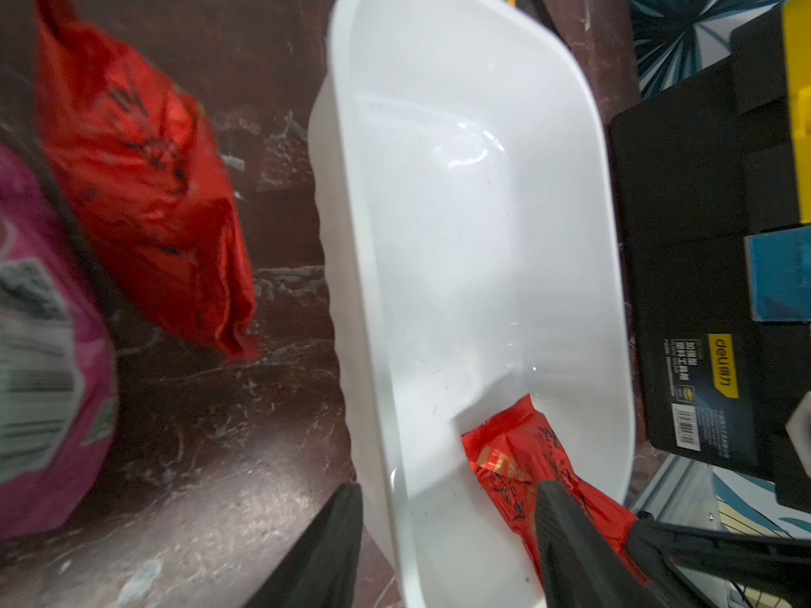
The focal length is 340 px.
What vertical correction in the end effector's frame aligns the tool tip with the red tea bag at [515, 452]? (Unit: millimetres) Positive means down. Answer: 62
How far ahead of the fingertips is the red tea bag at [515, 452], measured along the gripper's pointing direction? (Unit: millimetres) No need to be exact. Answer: 68
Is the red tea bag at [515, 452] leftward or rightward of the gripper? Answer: right
